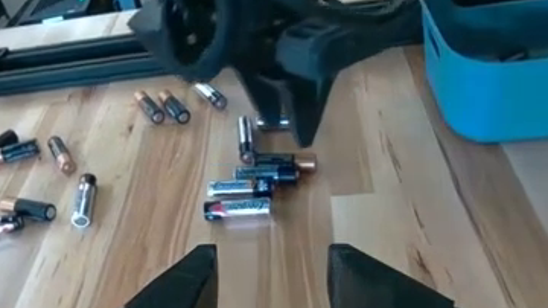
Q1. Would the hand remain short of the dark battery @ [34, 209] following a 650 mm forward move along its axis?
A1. no

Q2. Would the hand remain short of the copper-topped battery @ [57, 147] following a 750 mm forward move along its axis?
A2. no

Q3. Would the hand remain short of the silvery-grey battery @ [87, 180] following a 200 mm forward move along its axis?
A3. yes

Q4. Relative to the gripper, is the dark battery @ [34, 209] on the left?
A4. yes

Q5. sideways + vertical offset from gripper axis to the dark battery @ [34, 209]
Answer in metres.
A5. left by 0.174 m / down by 0.101 m

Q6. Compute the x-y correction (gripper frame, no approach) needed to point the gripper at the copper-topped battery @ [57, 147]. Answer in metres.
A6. left by 0.177 m / down by 0.070 m

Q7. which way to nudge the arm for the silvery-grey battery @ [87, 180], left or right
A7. left

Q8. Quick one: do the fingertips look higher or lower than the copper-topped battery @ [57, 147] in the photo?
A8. lower

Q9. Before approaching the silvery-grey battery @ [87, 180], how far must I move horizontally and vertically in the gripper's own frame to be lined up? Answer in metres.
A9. left by 0.134 m / down by 0.083 m

